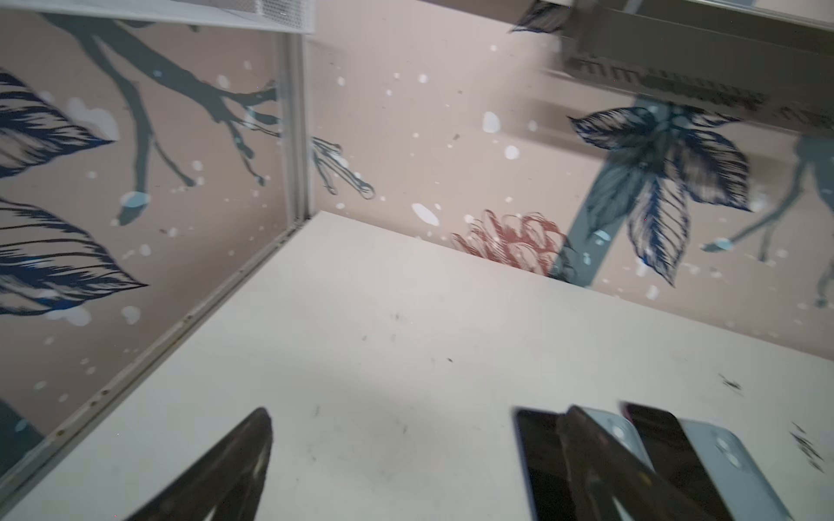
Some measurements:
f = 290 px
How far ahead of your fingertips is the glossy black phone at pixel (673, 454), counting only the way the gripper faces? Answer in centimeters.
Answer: 14.8cm
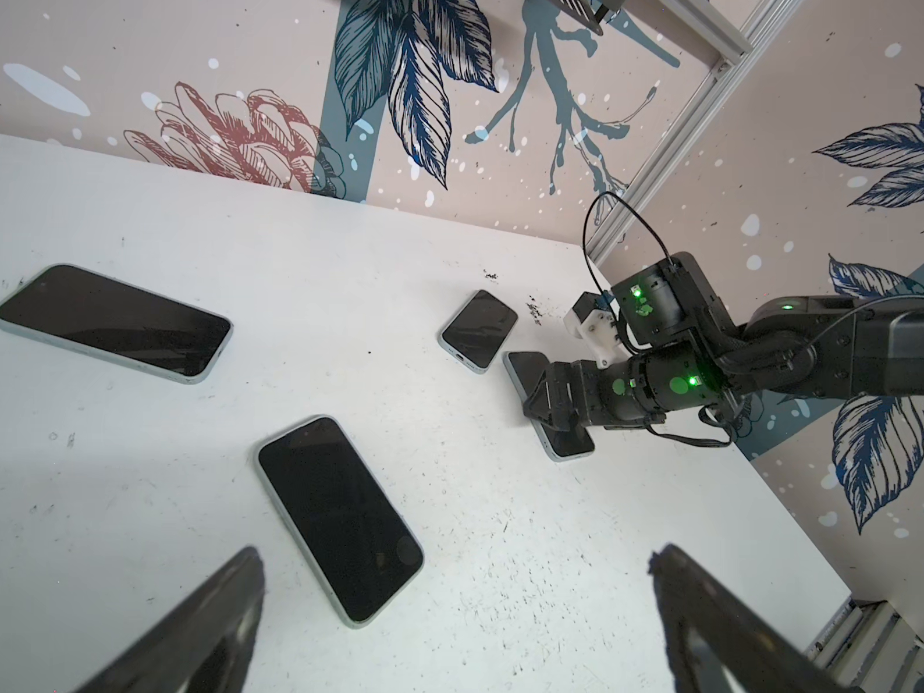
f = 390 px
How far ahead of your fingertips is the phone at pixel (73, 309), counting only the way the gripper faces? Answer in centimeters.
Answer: 23.5cm
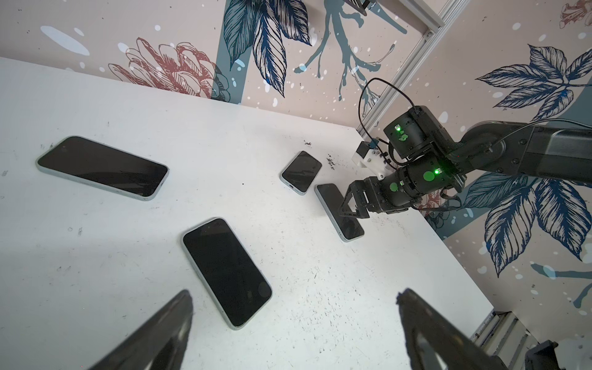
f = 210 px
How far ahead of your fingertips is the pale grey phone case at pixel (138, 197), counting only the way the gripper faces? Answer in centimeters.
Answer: 21.3cm
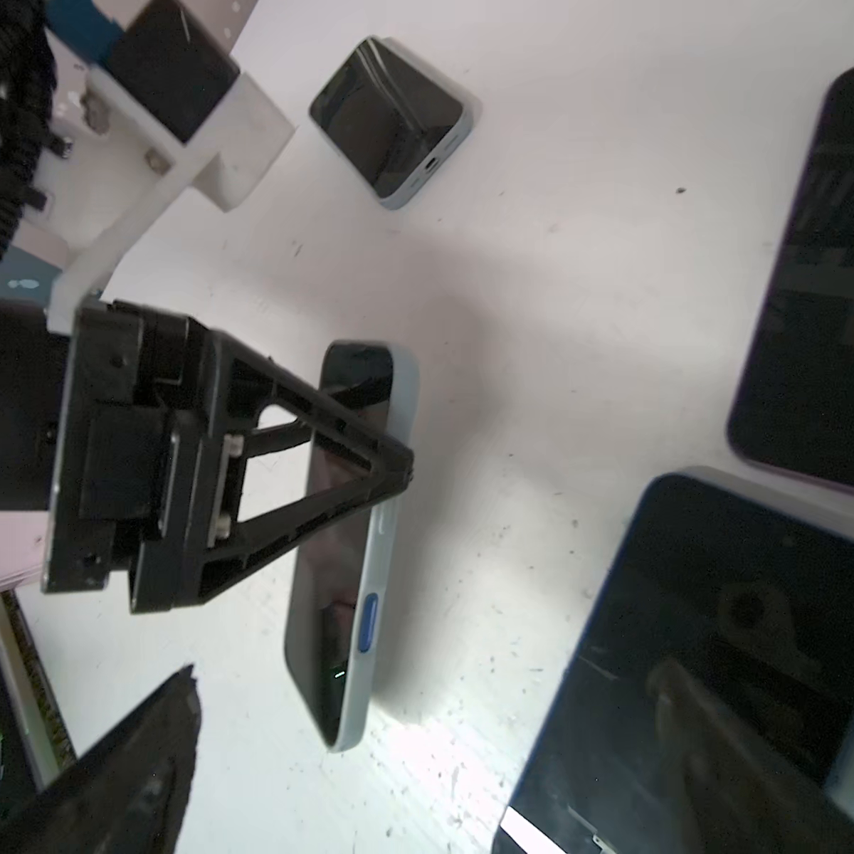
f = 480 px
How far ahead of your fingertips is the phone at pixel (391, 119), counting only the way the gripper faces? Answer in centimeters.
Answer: 30.3cm
